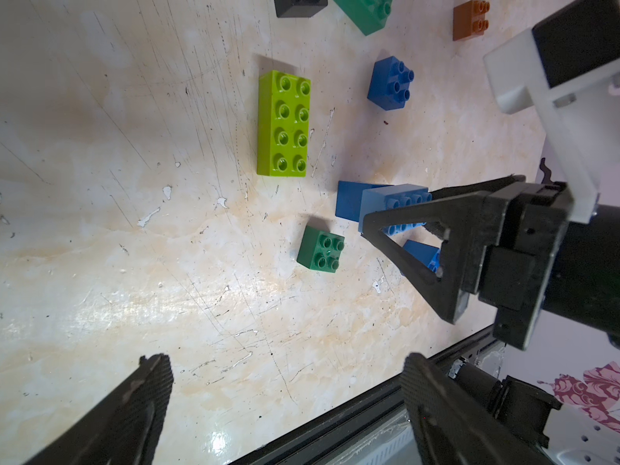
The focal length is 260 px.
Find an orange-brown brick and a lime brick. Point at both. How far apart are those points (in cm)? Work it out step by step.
Orange-brown brick: at (470, 23), depth ≈ 28.6 cm
Lime brick: at (284, 92), depth ≈ 17.1 cm
Gap across the image ≈ 24.2 cm
Depth gap = 28.6 - 17.1 = 11.5 cm
Total distance = √(gap across the image² + depth gap²) = √(24.2² + 11.5²) = 26.8 cm
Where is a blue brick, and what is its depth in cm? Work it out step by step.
Position in the image: (393, 76)
Edge pixels: (371, 79), (408, 87)
Apparent span = √((408 - 371)² + (87 - 79)²) = 38 px
True span ≈ 3.5 cm
Distance = focal length × true span / apparent span = 260 × 3.5 / 38 = 23.9 cm
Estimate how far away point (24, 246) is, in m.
0.13
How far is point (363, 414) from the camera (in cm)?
33.6
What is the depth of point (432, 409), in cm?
7.8
